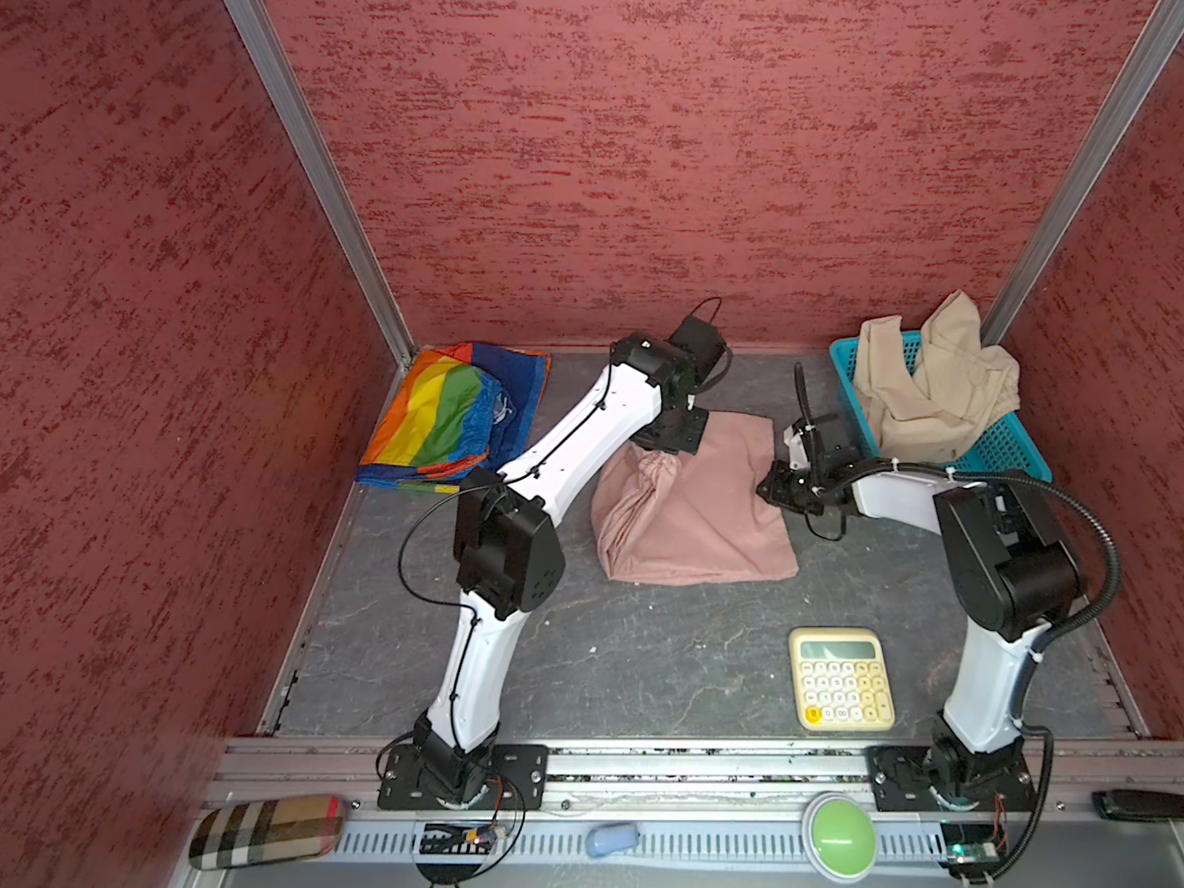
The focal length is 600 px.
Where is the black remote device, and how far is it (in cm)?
(1110, 803), 71.8 cm
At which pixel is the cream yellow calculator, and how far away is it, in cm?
(840, 676), 81.6 cm
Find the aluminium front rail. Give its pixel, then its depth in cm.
(632, 824), 72.4 cm
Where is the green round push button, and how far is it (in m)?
(839, 838), 0.704 m
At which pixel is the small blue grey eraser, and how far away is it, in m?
(609, 838), 0.707 m
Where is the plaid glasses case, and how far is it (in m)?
(280, 827), 0.685 m
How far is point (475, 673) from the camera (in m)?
0.60
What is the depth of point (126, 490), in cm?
62.6
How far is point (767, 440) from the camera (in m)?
1.08
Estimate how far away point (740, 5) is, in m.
0.79
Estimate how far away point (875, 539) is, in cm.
97.9
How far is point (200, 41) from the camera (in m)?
0.73
